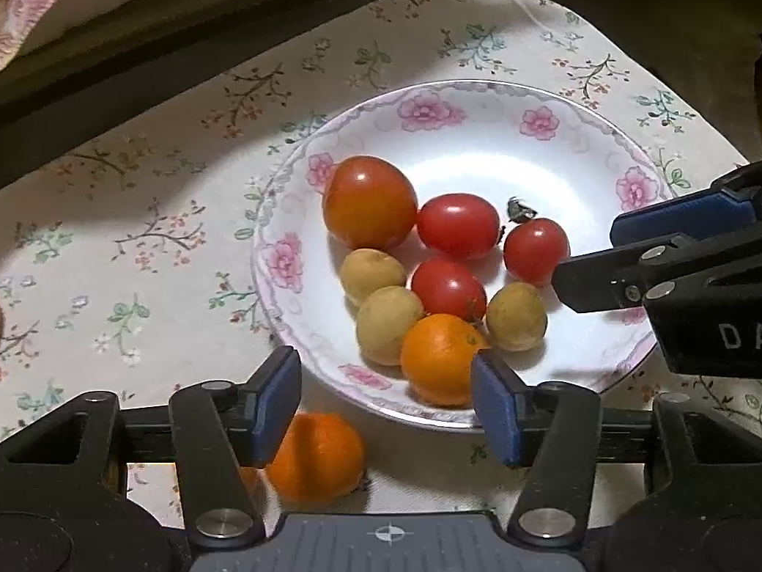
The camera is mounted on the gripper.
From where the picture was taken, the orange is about 16.9 cm away.
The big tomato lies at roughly 22.4 cm from the camera.
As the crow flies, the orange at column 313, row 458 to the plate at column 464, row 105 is 19.0 cm.
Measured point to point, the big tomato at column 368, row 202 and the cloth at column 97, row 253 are 16.2 cm apart.
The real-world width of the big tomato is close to 4.0 cm.
